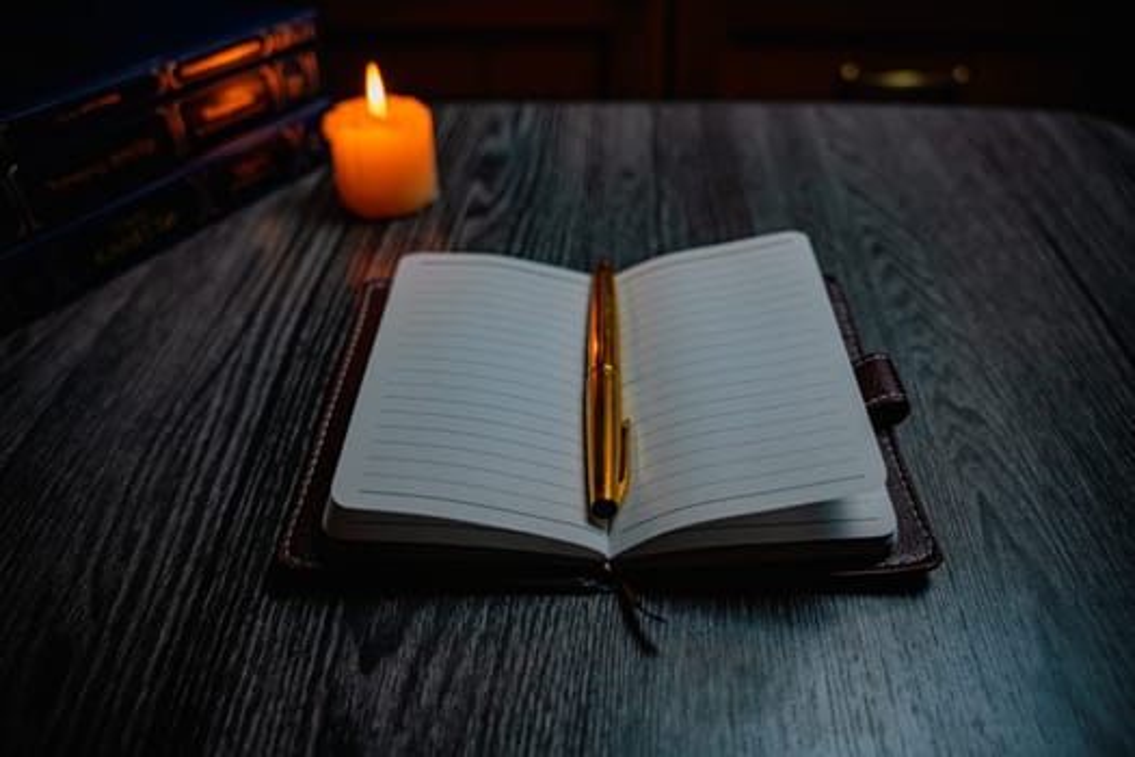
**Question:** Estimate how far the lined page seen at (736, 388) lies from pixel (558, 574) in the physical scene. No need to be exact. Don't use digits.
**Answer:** Eleven centimetres.

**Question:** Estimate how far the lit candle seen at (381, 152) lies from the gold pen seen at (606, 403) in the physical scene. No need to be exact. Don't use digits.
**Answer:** Twenty-four centimetres.

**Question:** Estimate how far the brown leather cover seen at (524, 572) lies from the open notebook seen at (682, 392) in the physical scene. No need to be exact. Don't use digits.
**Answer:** Eleven centimetres.

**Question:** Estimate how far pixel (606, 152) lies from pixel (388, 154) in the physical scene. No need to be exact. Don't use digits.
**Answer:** Sixteen centimetres.

